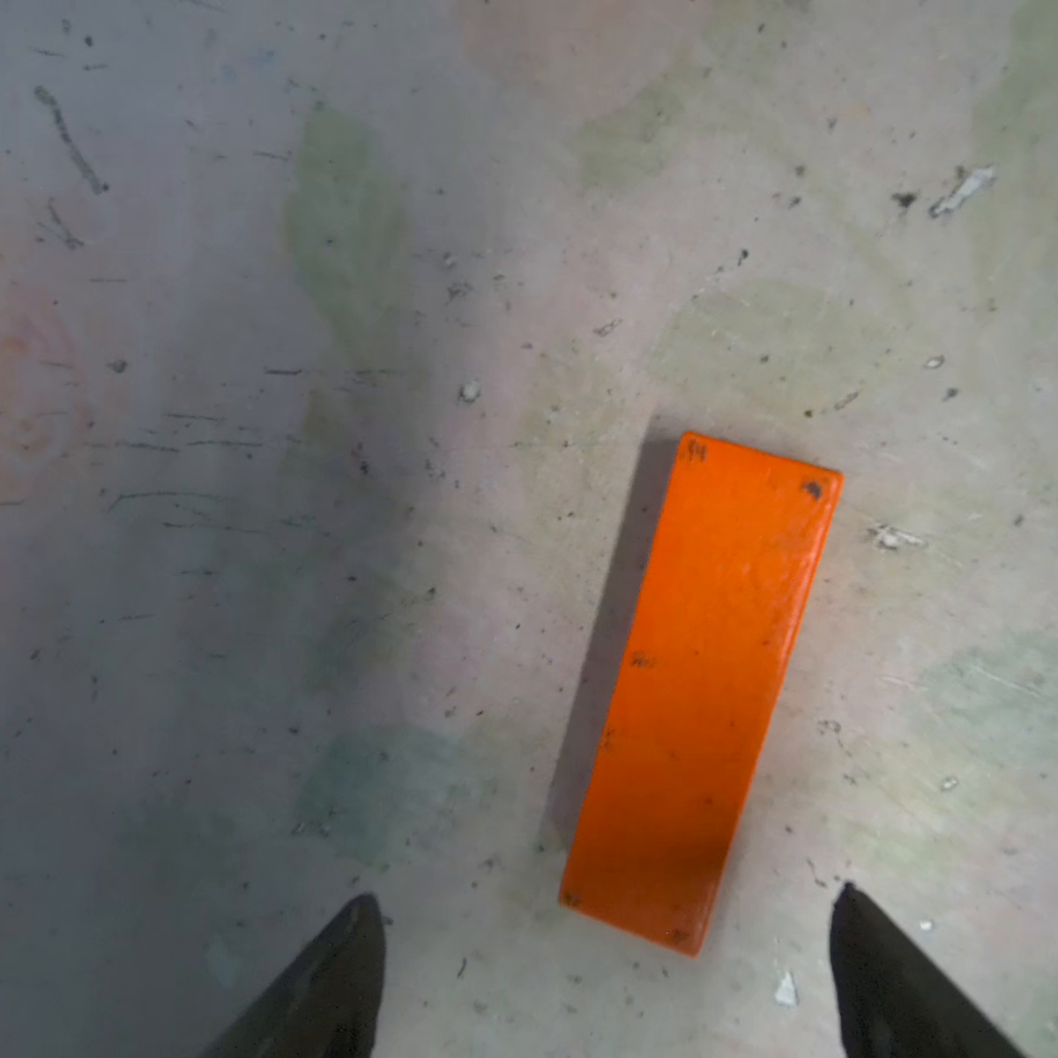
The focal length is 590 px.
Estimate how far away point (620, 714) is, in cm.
10.8
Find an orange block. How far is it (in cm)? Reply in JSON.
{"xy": [746, 512], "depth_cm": 10.1}
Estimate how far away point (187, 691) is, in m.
0.14
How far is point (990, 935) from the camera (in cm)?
11.4
